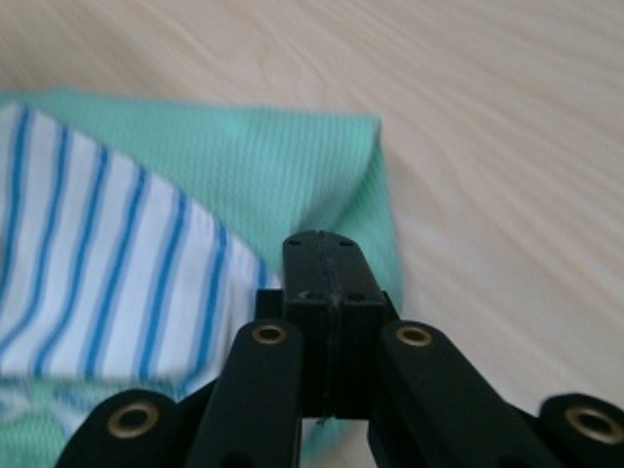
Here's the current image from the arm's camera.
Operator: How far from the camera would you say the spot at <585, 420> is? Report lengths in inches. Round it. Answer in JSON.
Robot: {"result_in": 2}
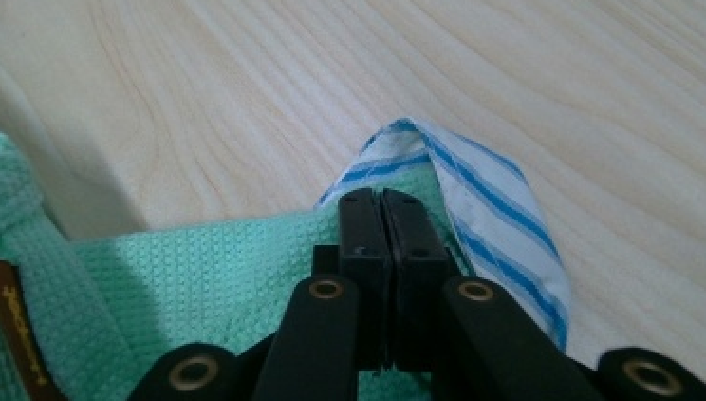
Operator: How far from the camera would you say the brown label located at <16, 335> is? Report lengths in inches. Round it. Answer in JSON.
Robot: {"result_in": 3}
